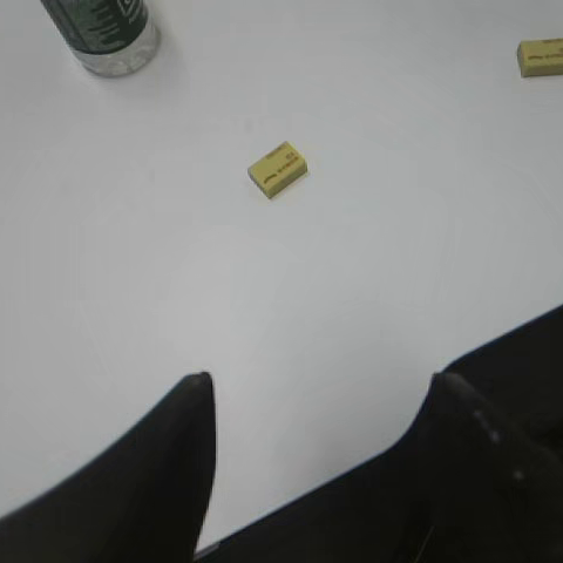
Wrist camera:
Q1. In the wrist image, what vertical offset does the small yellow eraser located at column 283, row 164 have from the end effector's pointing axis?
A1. 0.3 cm up

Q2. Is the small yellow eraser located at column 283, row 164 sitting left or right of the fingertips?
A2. left

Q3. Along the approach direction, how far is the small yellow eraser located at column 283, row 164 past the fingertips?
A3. 25.6 cm

